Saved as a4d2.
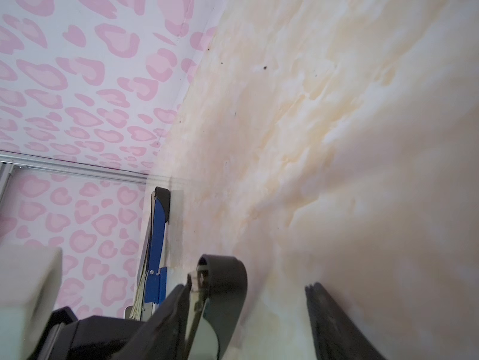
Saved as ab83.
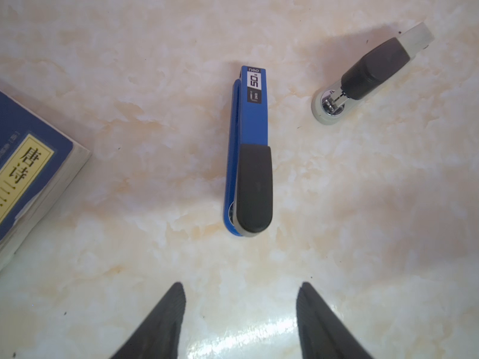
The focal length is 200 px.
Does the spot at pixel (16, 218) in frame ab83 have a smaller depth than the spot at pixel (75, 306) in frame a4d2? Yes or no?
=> yes
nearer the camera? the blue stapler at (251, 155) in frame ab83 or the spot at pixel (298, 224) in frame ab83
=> blue stapler at (251, 155) in frame ab83
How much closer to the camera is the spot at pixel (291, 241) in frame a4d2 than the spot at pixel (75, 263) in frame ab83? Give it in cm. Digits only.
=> 6.9
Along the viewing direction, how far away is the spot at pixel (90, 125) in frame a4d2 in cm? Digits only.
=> 55.1
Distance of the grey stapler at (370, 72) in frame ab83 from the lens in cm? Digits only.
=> 16.5
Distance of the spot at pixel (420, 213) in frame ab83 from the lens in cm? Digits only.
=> 23.3
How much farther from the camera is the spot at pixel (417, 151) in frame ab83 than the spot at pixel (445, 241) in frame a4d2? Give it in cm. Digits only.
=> 18.2
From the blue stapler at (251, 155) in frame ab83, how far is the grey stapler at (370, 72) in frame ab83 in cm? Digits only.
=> 11.9
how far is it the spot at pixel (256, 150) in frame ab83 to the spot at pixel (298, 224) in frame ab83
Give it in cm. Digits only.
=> 10.0
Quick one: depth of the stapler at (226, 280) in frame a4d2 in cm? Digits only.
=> 11.1
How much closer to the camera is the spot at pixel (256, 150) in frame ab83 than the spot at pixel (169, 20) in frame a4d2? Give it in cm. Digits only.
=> 16.5
